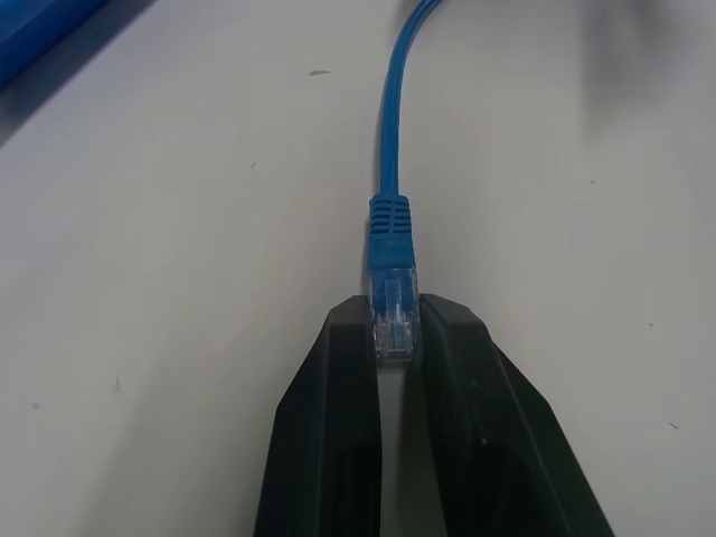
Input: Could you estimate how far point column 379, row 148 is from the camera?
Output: about 4.9 inches
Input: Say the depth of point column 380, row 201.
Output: about 4.3 inches
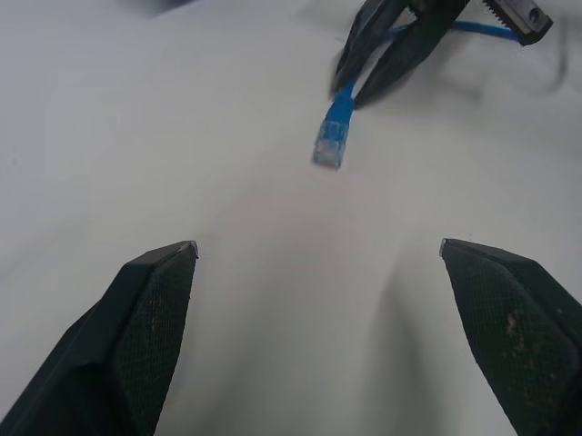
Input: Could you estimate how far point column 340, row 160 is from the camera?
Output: about 6.6 inches
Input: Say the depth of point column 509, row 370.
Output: about 2.7 inches
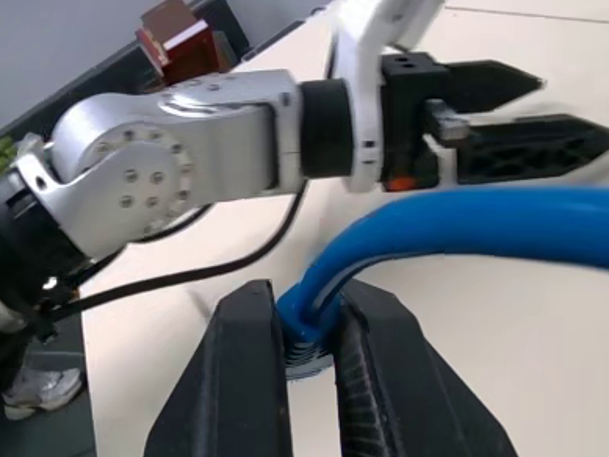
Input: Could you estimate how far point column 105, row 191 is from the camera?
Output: about 9.9 inches
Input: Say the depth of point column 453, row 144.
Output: about 10.9 inches
